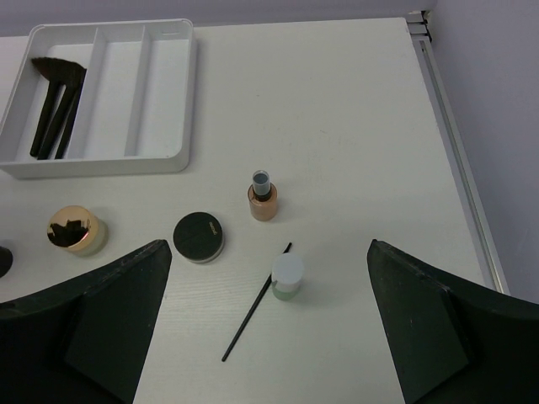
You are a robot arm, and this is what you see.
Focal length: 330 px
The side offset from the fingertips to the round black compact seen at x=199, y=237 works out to 8.6 centimeters left.
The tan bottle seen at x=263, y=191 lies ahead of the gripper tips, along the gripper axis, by 17.5 centimeters.
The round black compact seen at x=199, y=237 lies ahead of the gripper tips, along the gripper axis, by 15.6 centimeters.
